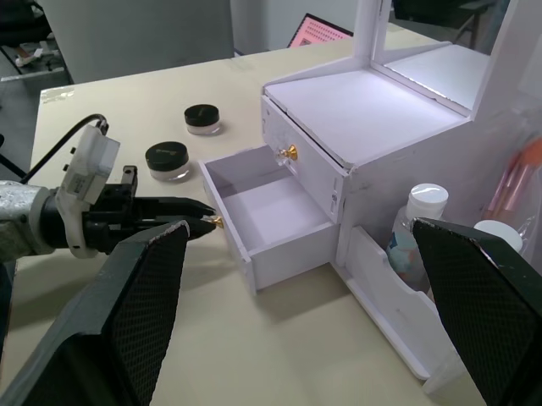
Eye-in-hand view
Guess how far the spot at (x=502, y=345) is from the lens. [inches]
2.6 inches
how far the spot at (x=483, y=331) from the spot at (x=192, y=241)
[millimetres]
295 millimetres
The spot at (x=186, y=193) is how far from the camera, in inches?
15.7 inches
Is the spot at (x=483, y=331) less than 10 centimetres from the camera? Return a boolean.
true
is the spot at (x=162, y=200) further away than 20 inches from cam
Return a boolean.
false
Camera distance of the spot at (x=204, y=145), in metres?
0.479 metres
